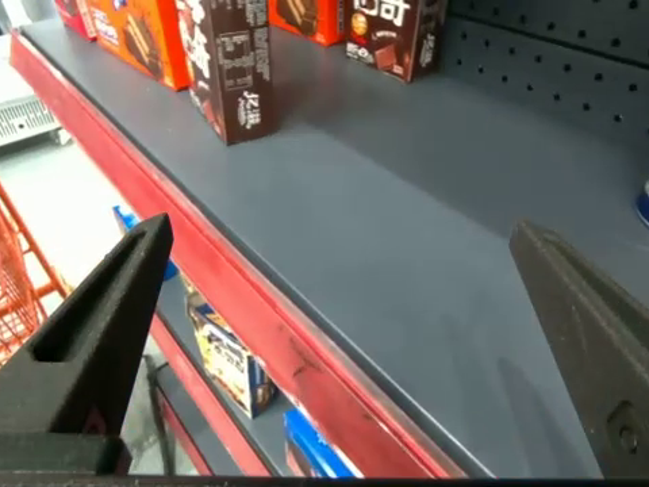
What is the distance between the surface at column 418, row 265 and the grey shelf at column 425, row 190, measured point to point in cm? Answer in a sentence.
The actual distance between the surface at column 418, row 265 and the grey shelf at column 425, row 190 is close to 7.7 cm.
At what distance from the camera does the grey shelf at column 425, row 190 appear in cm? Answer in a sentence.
Looking through the camera, the grey shelf at column 425, row 190 is about 33.4 cm away.
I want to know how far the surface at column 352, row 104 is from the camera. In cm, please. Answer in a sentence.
Relative to the camera, the surface at column 352, row 104 sits at a depth of 42.3 cm.
